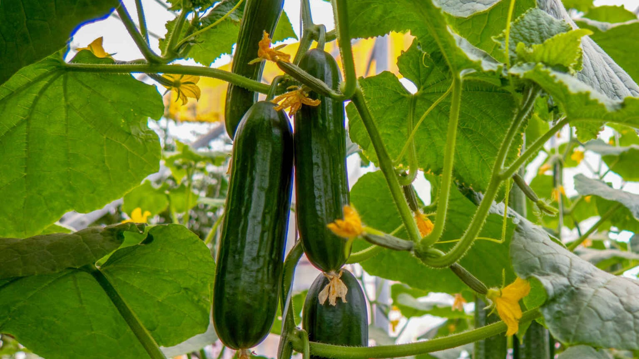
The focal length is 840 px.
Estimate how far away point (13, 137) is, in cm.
65.8
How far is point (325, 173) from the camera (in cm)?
52.9
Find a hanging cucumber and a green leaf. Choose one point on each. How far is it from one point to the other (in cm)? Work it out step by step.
Hanging cucumber: at (253, 227), depth ≈ 53.8 cm
Green leaf: at (433, 128), depth ≈ 64.2 cm
Difference in the image plane ≈ 14.7 cm
Depth difference = 64.2 - 53.8 = 10.4 cm
Distance = sqrt(difference in the image plane^2 + depth difference^2) = sqrt(14.7^2 + 10.4^2) = 18.0 cm
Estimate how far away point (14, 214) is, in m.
0.681
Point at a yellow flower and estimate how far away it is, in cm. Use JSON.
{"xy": [510, 302], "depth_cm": 50.3}
